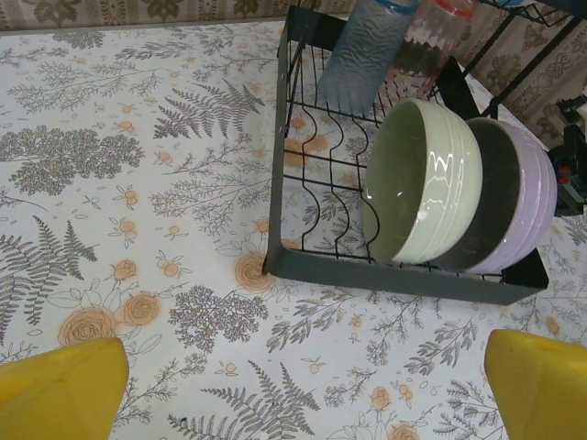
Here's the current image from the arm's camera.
Is the pale green bowl seen at 447,179 at a distance of less than 9.8 centimetres from the tips of the gripper fingers? True or false?
=> False
Do we move right or left to line up with the lavender bowl seen at 515,213?
=> Right
What's the along-axis gap between the gripper tips and the lavender bowl seen at 515,213?
=> 18.9 centimetres
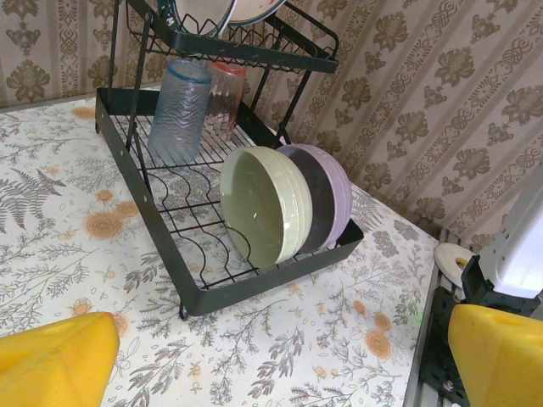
Is the lavender bowl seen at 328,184 at a distance of less than 20 centimetres from the tips of the gripper fingers? True or false?
=> False
Do we move right or left to line up with the dish rack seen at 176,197?
=> Left
What's the along-axis gap between the gripper tips and the dish rack?
=> 38.7 centimetres
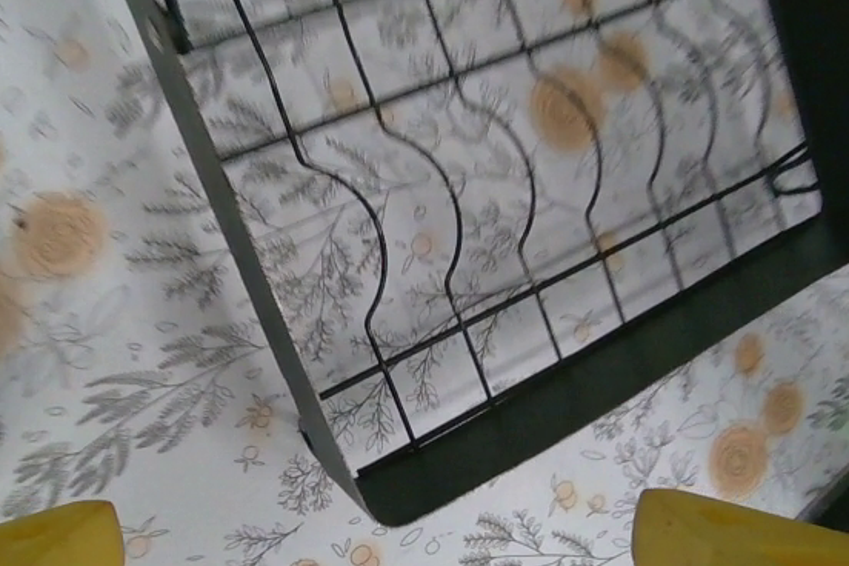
Is the rack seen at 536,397 at a distance of less than 30 centimetres from the tips of the gripper fingers? True or false?
=> True
